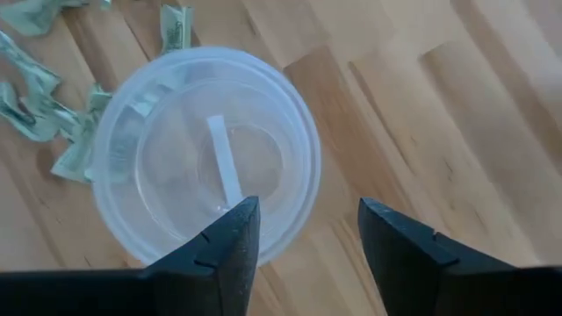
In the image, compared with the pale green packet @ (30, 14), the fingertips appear lower.
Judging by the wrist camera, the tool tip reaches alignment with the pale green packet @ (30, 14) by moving up.
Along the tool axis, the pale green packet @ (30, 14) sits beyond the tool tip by 16 centimetres.
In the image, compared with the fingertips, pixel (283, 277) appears lower.
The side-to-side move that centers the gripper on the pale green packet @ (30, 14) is 22 centimetres to the left.
